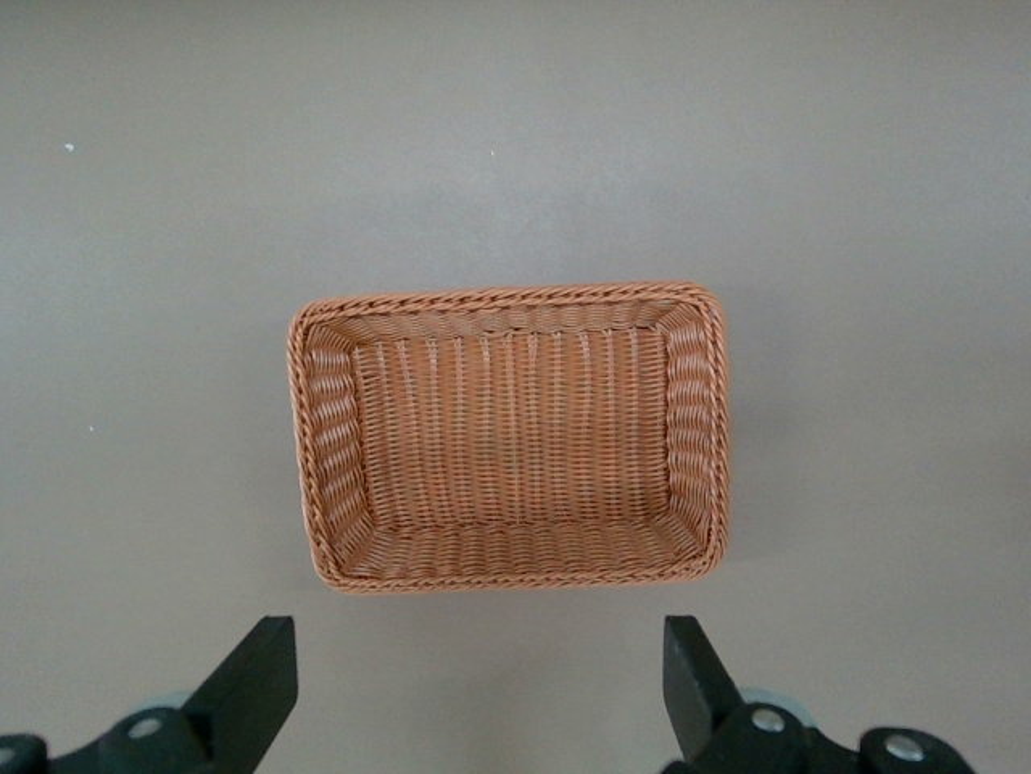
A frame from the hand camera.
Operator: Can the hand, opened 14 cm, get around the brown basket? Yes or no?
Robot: No.
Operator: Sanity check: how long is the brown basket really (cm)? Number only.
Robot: 33.8
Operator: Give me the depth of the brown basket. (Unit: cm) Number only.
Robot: 55.2
